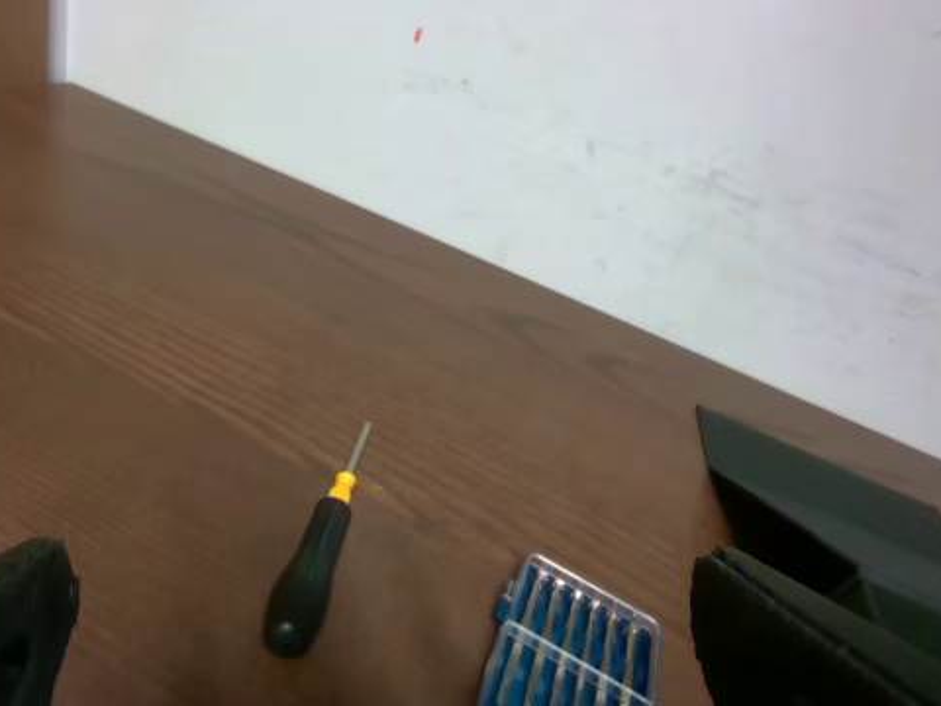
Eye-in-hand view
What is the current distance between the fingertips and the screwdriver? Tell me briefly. 17.6 centimeters.
